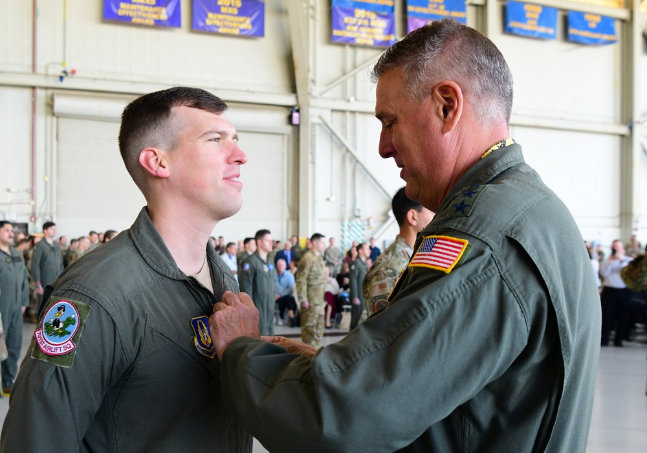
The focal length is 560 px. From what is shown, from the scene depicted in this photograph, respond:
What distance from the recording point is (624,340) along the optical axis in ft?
30.8

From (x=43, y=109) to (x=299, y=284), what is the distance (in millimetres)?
8129

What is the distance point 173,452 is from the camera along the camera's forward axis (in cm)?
129

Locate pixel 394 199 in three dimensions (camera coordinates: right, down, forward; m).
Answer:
(0.49, -0.18, 3.83)

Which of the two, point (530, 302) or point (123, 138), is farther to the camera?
point (123, 138)

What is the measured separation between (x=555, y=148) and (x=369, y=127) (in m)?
5.60

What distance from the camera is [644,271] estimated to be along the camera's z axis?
16.3 ft

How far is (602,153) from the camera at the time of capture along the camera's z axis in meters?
16.2

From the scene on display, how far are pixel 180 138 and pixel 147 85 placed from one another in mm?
12137

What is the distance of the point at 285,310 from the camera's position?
36.2 feet

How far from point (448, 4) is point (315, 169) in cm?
555

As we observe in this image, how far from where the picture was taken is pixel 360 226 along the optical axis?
14.4 metres

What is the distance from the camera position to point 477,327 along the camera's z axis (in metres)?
0.90

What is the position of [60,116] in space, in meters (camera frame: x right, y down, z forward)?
(-5.95, -2.50, 12.59)

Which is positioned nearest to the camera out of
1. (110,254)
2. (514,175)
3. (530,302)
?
(530,302)

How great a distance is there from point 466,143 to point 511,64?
1555 cm

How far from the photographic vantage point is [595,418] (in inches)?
195

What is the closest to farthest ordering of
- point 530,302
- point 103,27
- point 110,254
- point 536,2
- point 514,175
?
point 530,302 → point 514,175 → point 110,254 → point 103,27 → point 536,2

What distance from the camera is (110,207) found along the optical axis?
1296cm

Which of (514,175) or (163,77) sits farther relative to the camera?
(163,77)

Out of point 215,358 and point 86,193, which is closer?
point 215,358

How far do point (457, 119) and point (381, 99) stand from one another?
18cm

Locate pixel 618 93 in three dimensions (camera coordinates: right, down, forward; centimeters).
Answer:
(877, -395, 1652)
